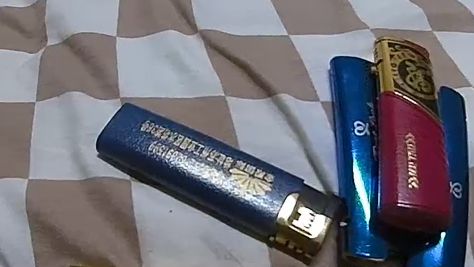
### How broad is the shiny blue lighter at (268,203), in millimetres?
~21 millimeters

